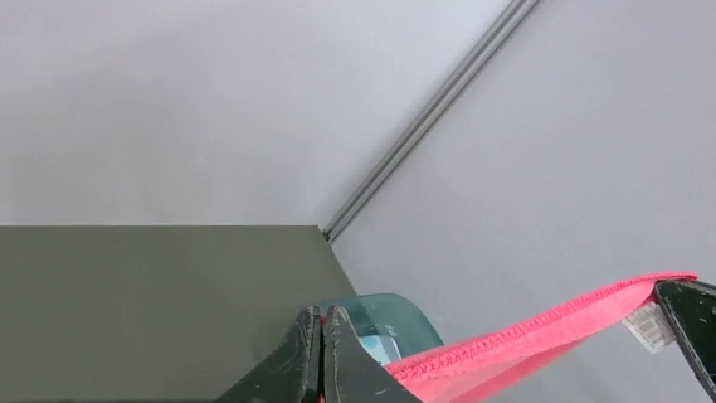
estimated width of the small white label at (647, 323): 2.2 centimeters
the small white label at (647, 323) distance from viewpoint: 32.2 centimeters
